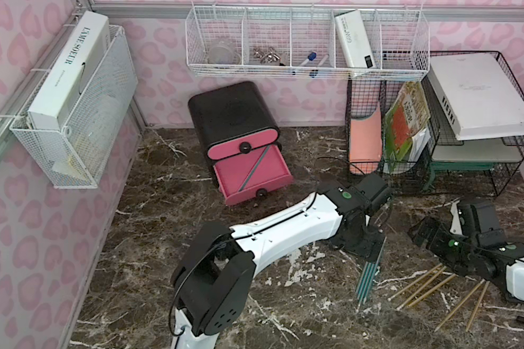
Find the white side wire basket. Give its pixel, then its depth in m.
(76, 156), 0.738 m
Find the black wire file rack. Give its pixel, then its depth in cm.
(393, 133), 111.0 cm
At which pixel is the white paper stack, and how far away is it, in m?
(483, 101), 0.937 m
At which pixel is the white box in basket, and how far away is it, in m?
(356, 45), 0.935 m
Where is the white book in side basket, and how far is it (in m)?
(64, 87), 0.694 m
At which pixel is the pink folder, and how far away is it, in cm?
(365, 135), 111.2 cm
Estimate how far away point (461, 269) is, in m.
0.76
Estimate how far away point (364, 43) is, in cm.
94.1
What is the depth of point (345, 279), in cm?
91.5
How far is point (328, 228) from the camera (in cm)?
61.5
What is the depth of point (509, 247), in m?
0.65
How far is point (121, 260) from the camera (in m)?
0.96
